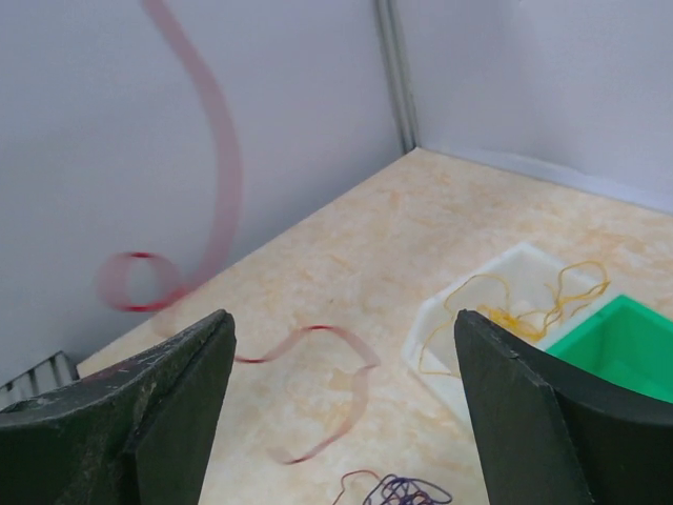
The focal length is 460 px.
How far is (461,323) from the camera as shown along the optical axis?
0.142 metres

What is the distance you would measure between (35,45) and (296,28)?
0.361 metres

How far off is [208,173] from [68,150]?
0.191m

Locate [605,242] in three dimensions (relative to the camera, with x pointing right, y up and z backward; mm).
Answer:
(348, 13, -569)

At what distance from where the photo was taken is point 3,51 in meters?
0.538

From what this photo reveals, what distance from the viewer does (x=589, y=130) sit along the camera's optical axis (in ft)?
2.109

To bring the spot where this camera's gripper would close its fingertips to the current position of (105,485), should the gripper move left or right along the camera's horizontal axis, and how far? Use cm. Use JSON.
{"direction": "left", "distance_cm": 4.0}

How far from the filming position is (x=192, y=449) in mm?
111

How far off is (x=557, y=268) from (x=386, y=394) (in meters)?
0.219

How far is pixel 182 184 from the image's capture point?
711mm

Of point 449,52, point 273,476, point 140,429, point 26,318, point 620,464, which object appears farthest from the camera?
point 449,52

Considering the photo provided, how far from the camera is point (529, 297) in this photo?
19.49 inches

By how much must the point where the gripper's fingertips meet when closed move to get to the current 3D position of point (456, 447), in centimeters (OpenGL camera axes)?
(10.9, -16.0, -26.7)

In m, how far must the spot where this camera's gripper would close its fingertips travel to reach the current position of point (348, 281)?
0.499

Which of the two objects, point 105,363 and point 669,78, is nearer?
point 669,78

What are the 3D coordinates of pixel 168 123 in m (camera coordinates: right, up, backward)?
(-0.242, 0.186, -0.669)

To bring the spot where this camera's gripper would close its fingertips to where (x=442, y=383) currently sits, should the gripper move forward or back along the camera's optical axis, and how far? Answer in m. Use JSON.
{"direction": "forward", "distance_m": 0.279}

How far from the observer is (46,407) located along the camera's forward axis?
0.074 meters

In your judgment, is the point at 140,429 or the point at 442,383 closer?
the point at 140,429

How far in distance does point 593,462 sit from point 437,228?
0.637 metres

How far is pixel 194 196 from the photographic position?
728 mm

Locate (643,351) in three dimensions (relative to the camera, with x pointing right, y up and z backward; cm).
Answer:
(27.8, -9.0, -39.5)

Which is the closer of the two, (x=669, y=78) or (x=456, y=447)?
(x=456, y=447)

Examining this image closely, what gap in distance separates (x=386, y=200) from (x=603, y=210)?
13.24 inches

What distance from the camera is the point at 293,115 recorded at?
0.782 metres

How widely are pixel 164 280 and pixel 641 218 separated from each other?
2.332ft

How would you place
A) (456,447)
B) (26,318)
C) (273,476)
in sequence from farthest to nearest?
(26,318)
(273,476)
(456,447)
